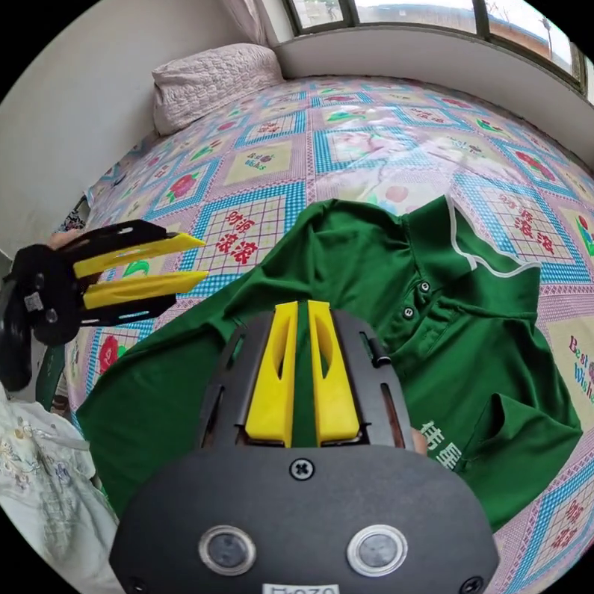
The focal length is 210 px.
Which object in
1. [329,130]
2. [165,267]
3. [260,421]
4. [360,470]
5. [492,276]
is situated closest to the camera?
[360,470]

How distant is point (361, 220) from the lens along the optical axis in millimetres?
287

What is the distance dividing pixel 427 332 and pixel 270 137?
684mm

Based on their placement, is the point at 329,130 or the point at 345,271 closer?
the point at 345,271

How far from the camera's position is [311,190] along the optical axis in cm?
36.0

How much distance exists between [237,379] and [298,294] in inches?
7.30

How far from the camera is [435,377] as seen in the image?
17.4 cm

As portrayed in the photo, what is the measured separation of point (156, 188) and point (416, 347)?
91.9 cm

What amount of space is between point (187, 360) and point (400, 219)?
0.348 metres

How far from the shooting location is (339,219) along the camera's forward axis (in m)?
0.298

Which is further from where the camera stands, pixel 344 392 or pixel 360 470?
pixel 344 392

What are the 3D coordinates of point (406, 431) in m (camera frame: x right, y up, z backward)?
(0.035, -0.043, -0.053)

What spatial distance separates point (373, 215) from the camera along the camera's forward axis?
0.278 metres

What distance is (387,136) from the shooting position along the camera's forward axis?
41.1 cm

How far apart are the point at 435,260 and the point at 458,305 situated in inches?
2.49

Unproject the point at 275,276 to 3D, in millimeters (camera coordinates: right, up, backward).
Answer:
(-29, 27, -275)

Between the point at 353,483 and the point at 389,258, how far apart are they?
253mm

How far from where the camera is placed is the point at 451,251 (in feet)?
0.734

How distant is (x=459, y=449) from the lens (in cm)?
13.4

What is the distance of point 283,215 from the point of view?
34.8 centimetres

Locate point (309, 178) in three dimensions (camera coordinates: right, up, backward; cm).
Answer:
(2.3, 23.8, -38.4)

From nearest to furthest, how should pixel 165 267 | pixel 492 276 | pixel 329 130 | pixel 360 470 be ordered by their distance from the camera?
pixel 360 470 → pixel 492 276 → pixel 165 267 → pixel 329 130
